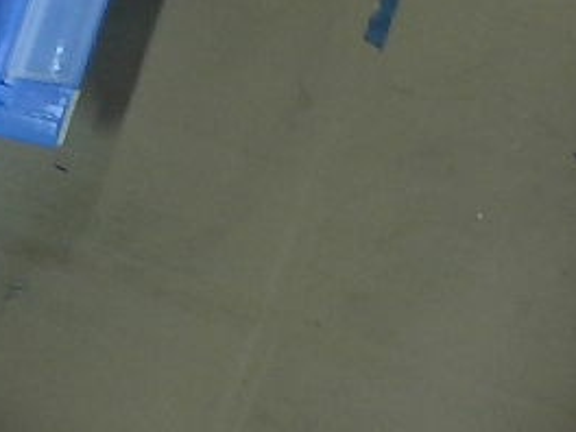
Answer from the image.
> Can you tell how far point (x=182, y=66) is from the camera? Report lengths in cm.
around 44.5 cm
> please estimate depth for point (x=555, y=409)
Report lengths in cm.
around 49.8 cm
> From the camera's point of view, is point (x=269, y=361) more than 20 cm away? Yes or no?
yes
> At what distance from the camera does point (x=433, y=356) appear? Report lengths in cm.
around 48.6 cm
> Where along the depth axis is point (x=352, y=44), counting from the camera? Report lengths in cm.
around 45.2 cm
> Depth reading at point (x=156, y=114)? Report lengths in cm.
around 44.7 cm
> Between point (x=156, y=114) and point (x=433, y=356), what's the distance? Report lengths in cm.
around 17.2 cm
